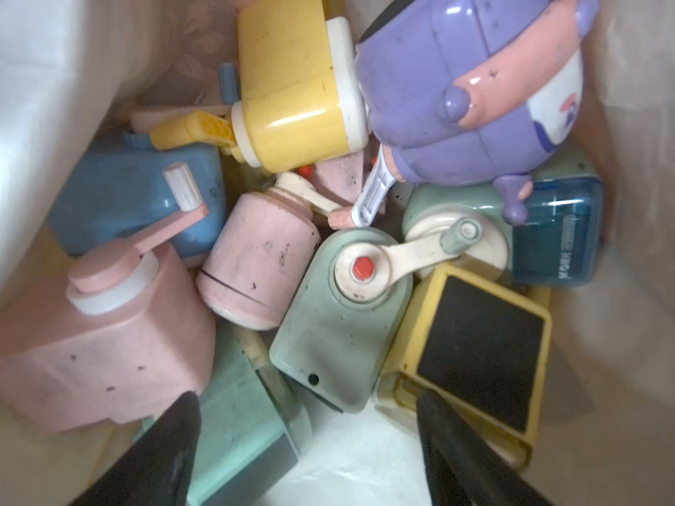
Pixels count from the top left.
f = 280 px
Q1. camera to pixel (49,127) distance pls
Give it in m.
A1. The depth is 0.058 m.

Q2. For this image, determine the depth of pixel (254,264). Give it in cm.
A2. It's 13.8 cm away.

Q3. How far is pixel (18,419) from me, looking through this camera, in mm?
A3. Close to 107 mm.

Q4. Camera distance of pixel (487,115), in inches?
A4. Roughly 4.0 in from the viewpoint.

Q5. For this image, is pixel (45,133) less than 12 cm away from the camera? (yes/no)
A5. Yes.

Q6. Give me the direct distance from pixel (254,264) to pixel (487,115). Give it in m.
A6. approx 0.110 m

